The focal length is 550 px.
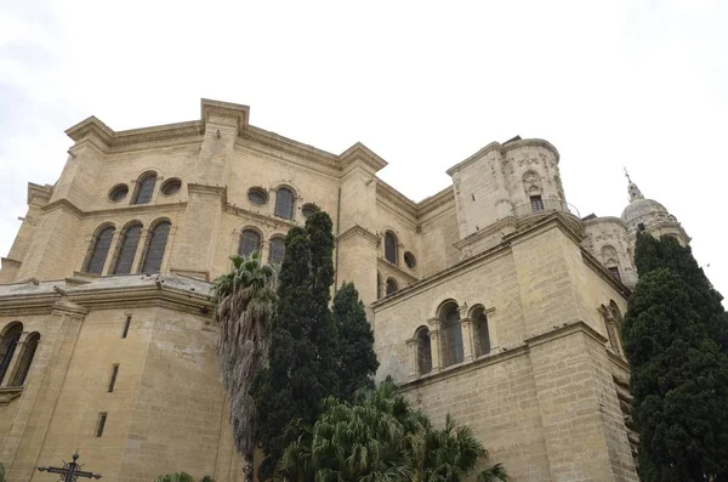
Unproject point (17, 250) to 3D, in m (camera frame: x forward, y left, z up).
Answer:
(21.88, 13.87, -0.39)

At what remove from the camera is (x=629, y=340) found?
11484 mm

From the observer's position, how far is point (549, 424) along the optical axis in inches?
455

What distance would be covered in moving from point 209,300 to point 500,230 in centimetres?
1213

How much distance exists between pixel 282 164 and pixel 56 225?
9.19 meters

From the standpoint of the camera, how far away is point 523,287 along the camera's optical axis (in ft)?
45.1

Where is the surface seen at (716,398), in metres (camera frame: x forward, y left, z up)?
(9.81, -6.33, -2.83)

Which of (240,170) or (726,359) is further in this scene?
(240,170)

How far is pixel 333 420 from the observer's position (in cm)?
1084

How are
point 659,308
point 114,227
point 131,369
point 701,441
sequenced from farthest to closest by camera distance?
point 114,227
point 131,369
point 659,308
point 701,441

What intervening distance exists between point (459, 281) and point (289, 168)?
11416 mm

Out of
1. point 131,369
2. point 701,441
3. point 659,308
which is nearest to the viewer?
point 701,441

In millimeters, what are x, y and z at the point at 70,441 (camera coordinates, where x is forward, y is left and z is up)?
(12656, 6786, -4636)

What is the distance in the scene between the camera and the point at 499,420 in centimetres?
1271

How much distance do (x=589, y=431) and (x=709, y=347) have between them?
2.82m

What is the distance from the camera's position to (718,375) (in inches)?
397

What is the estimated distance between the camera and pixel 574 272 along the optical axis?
13.2m

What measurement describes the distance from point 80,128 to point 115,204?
3.92 metres

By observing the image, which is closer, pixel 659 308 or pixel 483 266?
pixel 659 308

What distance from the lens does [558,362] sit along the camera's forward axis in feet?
39.4

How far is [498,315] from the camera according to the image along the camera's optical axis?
14188 millimetres

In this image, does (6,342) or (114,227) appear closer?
(6,342)

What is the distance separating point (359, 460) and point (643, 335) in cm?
630
